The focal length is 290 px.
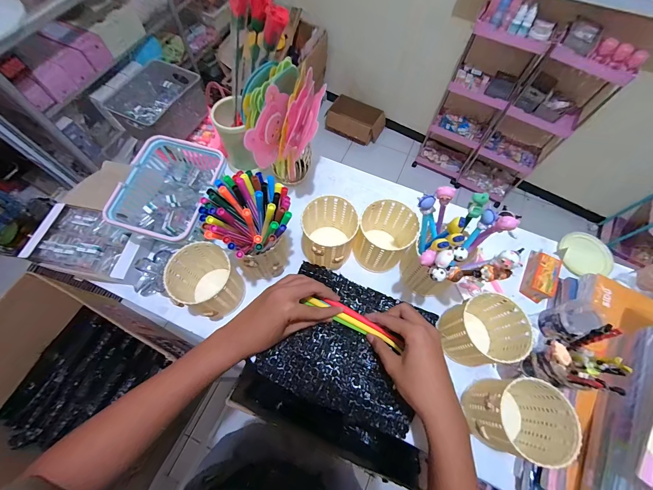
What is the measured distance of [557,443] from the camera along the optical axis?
350 millimetres

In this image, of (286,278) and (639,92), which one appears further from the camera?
(639,92)

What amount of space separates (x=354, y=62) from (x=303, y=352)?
6.428 feet

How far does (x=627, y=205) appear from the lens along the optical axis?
152.2 centimetres

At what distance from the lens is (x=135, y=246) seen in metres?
0.462

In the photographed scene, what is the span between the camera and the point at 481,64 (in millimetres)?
1371

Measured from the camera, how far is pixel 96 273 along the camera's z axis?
47.1 cm

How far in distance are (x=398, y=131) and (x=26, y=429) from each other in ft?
6.898

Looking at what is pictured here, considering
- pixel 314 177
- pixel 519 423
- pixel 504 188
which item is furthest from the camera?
pixel 504 188

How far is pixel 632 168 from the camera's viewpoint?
1.439 metres

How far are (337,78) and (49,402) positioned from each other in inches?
81.92

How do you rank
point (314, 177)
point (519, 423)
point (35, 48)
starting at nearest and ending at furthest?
point (519, 423), point (314, 177), point (35, 48)

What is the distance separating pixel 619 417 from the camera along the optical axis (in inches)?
12.33

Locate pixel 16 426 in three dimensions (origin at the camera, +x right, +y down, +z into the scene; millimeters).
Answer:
(-654, 383, 606)

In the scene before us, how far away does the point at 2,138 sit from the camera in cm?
140.9

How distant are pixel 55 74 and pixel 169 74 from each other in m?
0.766

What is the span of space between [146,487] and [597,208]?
7.558 feet

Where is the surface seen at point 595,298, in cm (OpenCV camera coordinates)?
(38.1, 7.5, 40.7)

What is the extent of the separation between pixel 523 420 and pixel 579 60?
1.328 metres

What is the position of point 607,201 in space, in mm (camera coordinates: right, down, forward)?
(1554, -240, 1589)

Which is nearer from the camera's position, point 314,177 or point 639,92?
point 314,177

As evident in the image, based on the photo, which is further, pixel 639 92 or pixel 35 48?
pixel 639 92

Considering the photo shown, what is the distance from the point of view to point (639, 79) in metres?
1.243
